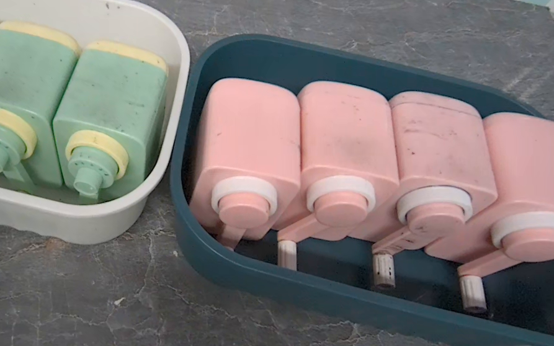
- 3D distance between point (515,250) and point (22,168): 29 cm
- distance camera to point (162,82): 23 cm
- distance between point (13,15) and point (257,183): 23 cm
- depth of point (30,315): 21 cm
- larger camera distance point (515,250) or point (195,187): point (515,250)
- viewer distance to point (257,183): 23 cm
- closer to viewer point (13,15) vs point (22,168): point (22,168)
